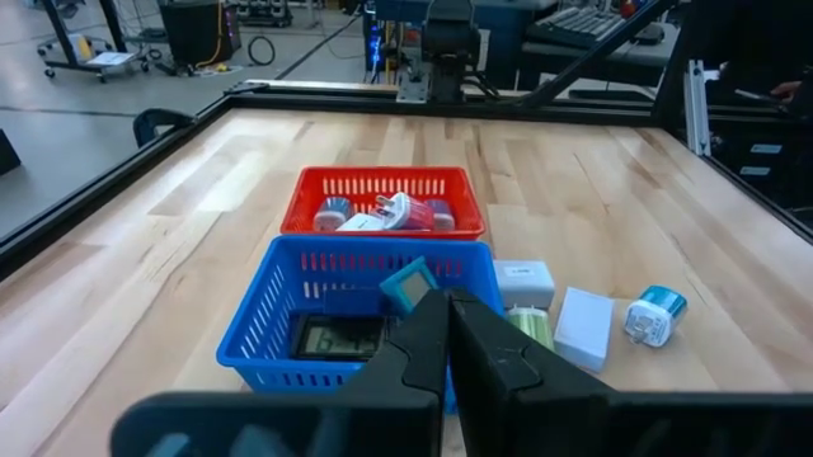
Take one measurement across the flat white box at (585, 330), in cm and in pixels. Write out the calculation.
True size ≈ 3.5 cm
Endpoints: (557, 322), (609, 337)
Size in pixels = √((609 - 557)² + (337 - 322)²) = 54 px
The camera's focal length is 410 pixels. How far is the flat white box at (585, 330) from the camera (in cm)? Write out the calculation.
Distance from the camera = focal length · true size / size in pixels = 410 · 3.5 / 54 = 26.6 cm
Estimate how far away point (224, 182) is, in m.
0.48
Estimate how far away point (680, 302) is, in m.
0.29
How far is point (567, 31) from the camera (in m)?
0.86
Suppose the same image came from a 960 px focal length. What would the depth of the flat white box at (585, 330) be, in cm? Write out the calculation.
Distance from the camera = focal length · true size / size in pixels = 960 · 3.5 / 54 = 62.2 cm
